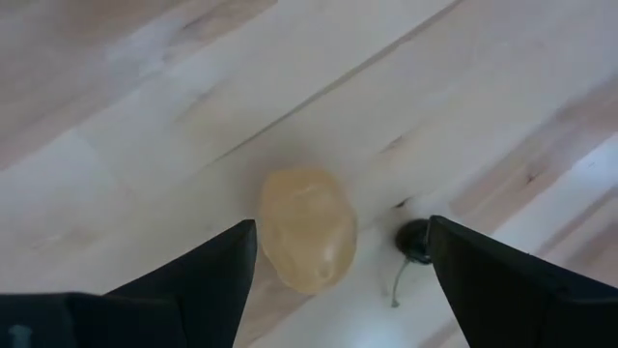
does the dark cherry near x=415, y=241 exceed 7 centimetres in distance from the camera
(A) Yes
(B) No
(A) Yes

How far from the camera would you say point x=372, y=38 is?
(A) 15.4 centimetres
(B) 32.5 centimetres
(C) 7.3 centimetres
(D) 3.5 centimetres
(A) 15.4 centimetres

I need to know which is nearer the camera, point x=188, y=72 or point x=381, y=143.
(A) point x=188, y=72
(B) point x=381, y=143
(A) point x=188, y=72

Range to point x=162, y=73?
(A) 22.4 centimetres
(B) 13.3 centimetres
(B) 13.3 centimetres

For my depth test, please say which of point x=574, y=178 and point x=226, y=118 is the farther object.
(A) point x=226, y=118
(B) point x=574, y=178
(B) point x=574, y=178

